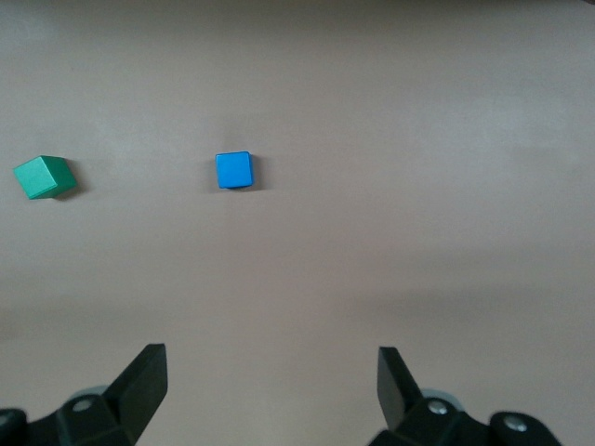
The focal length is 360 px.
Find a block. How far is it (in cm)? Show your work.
Pixel: (44, 177)
Edge pixels: (35, 158), (54, 196)
Apparent size = sqrt((54 - 35)**2 + (196 - 158)**2) = 42 px
Real size ~ 6.1 cm
Depth = focal length * real size / apparent size = 360 * 6.1 / 42 = 52.3 cm
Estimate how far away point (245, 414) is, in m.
0.62
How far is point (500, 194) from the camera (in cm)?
59.1
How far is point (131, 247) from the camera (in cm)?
58.6
